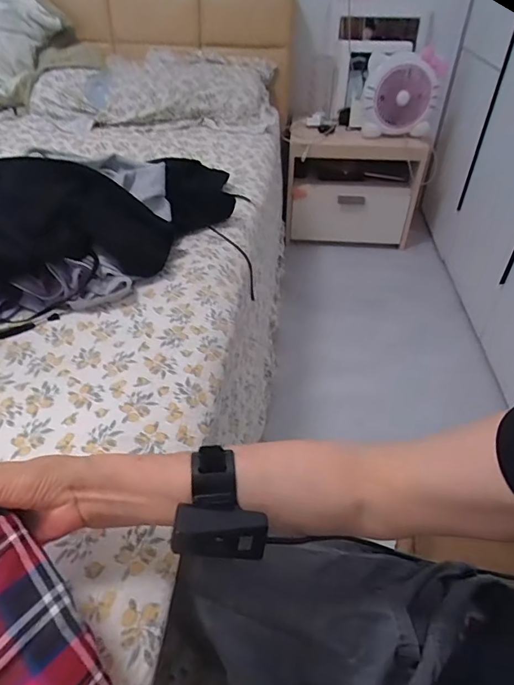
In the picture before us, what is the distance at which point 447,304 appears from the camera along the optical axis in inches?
64.65

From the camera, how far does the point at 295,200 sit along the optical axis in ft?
5.32

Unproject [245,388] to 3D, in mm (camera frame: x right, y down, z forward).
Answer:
(-22, 84, 806)

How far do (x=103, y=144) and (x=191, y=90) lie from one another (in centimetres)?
30.3

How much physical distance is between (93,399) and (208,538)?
286 millimetres

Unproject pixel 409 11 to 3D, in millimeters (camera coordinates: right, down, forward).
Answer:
(507, -1103, 1471)

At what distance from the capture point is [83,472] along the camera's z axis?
13.83 inches

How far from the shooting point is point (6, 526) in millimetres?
326

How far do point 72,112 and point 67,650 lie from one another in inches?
54.98

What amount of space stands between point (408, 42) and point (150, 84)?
2.822ft

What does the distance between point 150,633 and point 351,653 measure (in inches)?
7.50

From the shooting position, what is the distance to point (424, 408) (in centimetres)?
130.7

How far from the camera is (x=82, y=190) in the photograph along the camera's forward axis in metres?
0.66

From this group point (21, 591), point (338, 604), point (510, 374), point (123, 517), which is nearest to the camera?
point (21, 591)

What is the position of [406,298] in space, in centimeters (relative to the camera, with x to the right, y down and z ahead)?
(56.7, -16.9, 167.5)

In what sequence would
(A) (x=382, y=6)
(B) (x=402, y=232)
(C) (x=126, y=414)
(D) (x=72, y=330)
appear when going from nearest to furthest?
(C) (x=126, y=414), (D) (x=72, y=330), (A) (x=382, y=6), (B) (x=402, y=232)

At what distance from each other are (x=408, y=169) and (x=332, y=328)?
632 millimetres

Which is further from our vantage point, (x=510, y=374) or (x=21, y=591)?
(x=510, y=374)

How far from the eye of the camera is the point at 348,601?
1.393 feet

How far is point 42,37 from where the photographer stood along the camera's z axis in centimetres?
137.1

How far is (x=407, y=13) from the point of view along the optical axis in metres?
1.48

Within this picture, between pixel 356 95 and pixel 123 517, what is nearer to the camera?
pixel 123 517

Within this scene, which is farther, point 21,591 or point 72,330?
point 72,330
